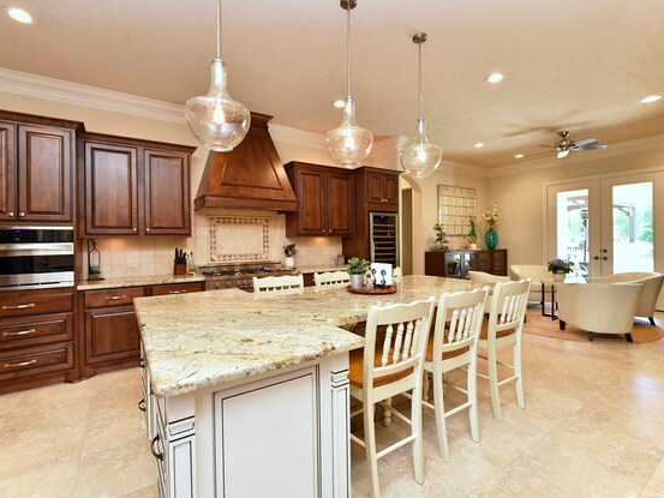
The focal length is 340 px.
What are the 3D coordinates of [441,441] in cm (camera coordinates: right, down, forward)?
(61, 108, 192)

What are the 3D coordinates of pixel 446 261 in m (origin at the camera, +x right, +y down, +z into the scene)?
(2.00, 0.21, 6.01)

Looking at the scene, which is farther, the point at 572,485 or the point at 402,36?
the point at 402,36

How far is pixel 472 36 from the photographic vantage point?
2704mm

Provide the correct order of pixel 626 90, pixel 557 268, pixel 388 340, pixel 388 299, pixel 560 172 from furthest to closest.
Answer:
pixel 560 172
pixel 557 268
pixel 626 90
pixel 388 299
pixel 388 340

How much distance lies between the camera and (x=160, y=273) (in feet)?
12.5

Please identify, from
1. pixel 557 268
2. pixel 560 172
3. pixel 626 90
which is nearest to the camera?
pixel 626 90

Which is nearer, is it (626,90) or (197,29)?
(197,29)

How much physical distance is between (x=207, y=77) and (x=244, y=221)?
1.74 metres

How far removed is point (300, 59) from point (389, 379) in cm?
271

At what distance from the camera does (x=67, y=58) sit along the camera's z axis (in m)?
2.80

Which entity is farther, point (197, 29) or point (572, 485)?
point (197, 29)

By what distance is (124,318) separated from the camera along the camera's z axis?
3117 millimetres

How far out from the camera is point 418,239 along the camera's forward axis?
20.3 ft

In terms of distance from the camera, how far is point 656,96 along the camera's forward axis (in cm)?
394

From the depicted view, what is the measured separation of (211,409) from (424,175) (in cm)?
273

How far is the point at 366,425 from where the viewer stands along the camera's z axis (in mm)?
1575

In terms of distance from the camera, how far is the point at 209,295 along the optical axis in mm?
2323

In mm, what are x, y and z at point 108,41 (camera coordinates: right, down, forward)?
(-1758, -1631, 2592)

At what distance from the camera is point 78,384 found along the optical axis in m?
2.88

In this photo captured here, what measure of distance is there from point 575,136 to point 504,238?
2599 mm

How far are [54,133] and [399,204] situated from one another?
4101 mm

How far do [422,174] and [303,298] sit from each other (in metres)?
1.70
